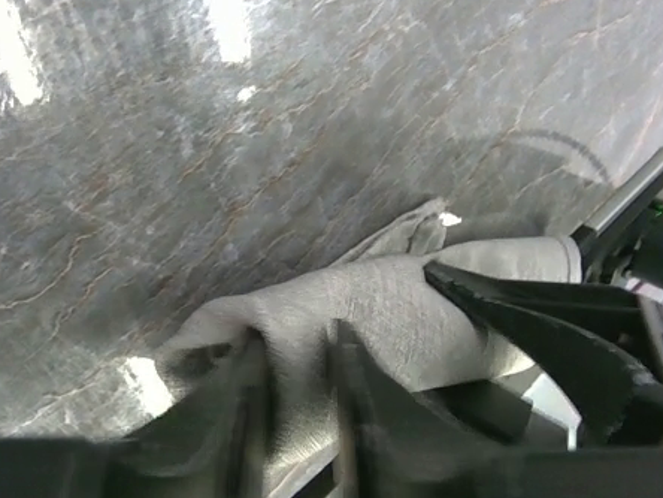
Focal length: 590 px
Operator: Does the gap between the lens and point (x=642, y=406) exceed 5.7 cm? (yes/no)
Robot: yes
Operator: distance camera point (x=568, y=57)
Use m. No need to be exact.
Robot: 0.27
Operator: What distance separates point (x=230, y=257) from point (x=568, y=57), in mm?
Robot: 197
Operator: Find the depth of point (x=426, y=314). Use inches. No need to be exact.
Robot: 8
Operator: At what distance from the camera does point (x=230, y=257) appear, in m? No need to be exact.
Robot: 0.16
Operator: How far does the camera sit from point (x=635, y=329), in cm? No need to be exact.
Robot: 19
